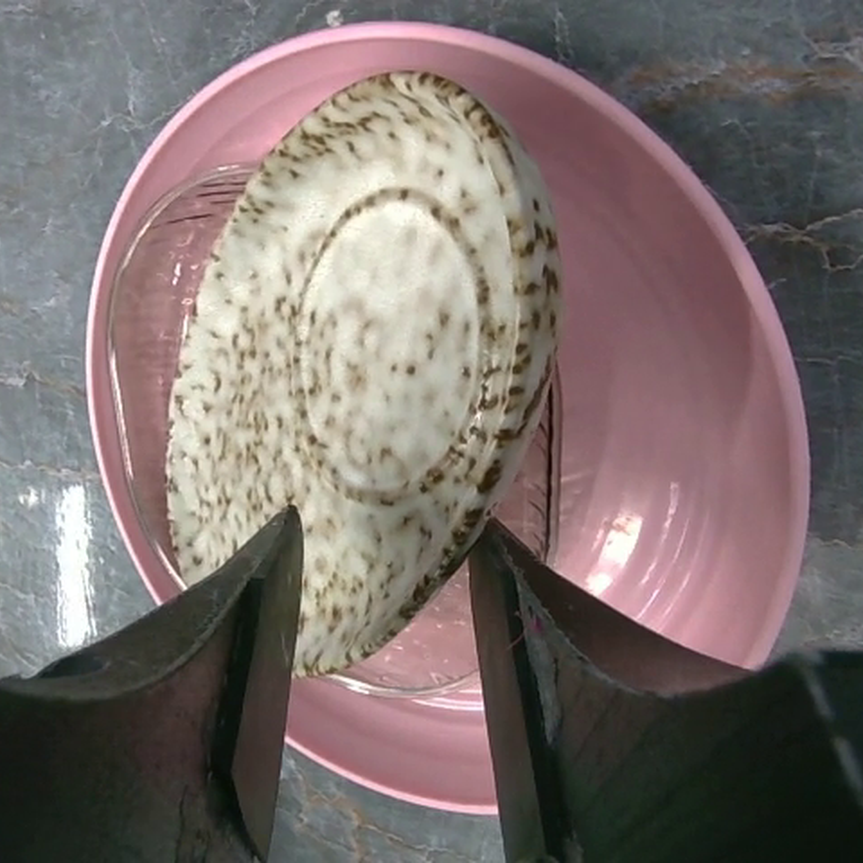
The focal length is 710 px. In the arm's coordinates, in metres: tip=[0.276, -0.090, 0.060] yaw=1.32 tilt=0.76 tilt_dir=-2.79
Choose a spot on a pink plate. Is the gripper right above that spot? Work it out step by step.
Pink plate: at (682, 498)
Where the gripper would land: (385, 531)
Error right in the picture ≈ 0.053 m
Error up in the picture ≈ 0.001 m
Picture right, in the arm's axes = (cos(yaw), sin(yaw)) = (cos(1.32), sin(1.32)) = (0.248, 0.969)
Picture up, in the arm's axes = (-sin(yaw), cos(yaw)) = (-0.969, 0.248)
Move = error right * picture right + error up * picture up = 0.053 * (0.248, 0.969) + 0.001 * (-0.969, 0.248) = (0.012, 0.052) m
Goal = tip + move = (0.276, -0.090) + (0.012, 0.052) = (0.288, -0.038) m
Distance to move = sqrt(0.012^2 + 0.052^2) = 0.053 m
Lined up (within 0.02 m)? 0.053 >= 0.02, so no
